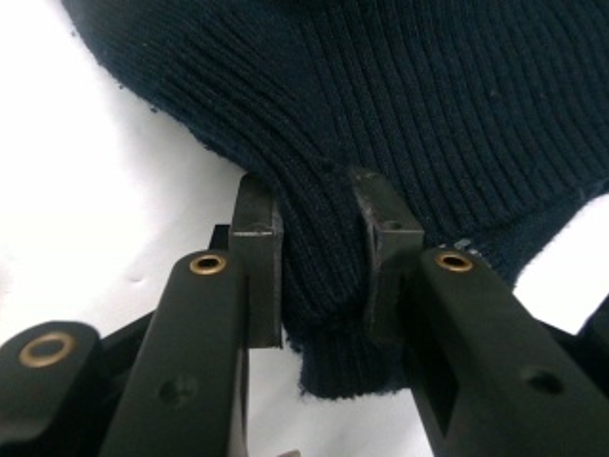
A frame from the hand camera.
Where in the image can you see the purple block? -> I'd need a view that shows the purple block, and this one doesn't.
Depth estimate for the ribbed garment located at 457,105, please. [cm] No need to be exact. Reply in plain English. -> Estimated at 12 cm.
